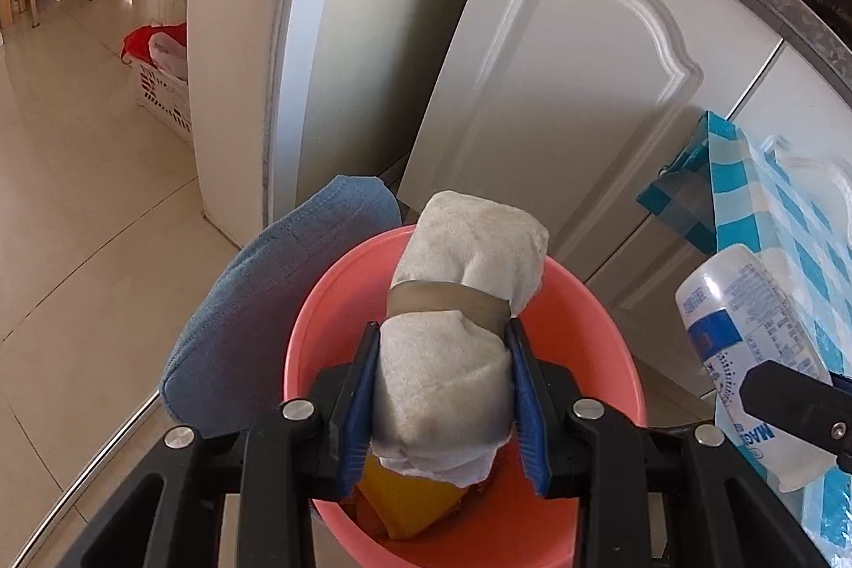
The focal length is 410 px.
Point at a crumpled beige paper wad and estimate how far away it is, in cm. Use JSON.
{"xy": [457, 326], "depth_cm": 10.2}
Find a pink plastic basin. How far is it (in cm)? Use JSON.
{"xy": [603, 379], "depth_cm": 24.1}
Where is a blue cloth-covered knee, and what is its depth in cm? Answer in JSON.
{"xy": [264, 306], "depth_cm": 22.7}
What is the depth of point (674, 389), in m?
0.767
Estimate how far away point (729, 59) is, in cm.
39.0
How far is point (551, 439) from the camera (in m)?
0.071
